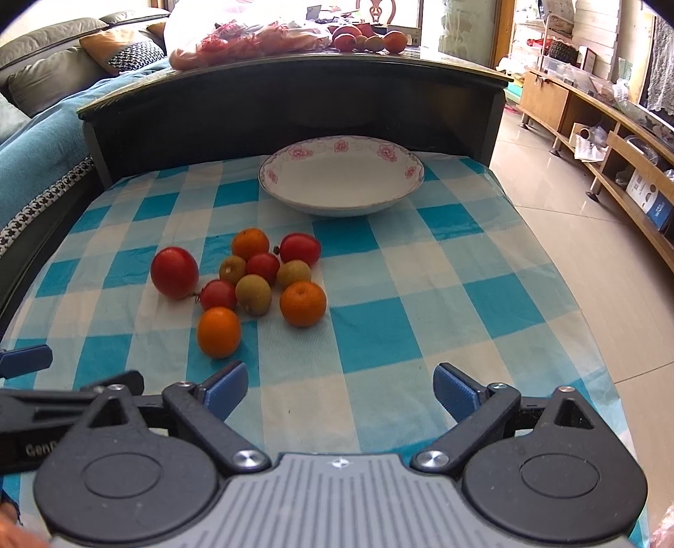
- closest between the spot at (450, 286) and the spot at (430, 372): spot at (430, 372)
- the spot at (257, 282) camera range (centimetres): 22.8
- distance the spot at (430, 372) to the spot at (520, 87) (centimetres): 218.9
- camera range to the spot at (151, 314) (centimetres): 23.3
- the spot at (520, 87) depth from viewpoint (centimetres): 146.5
